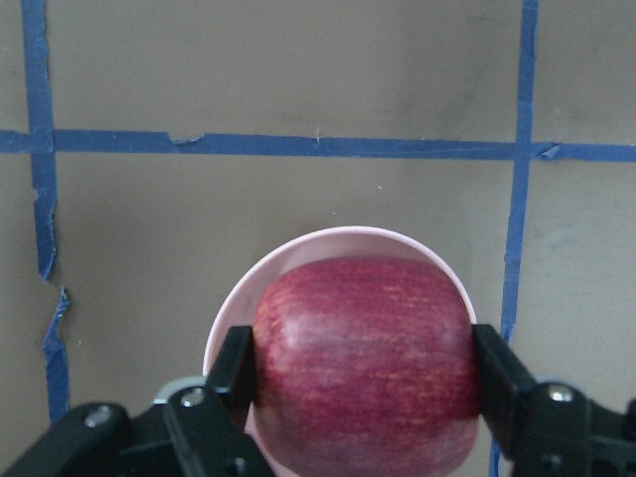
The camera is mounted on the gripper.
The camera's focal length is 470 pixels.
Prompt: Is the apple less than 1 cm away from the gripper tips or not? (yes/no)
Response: No.

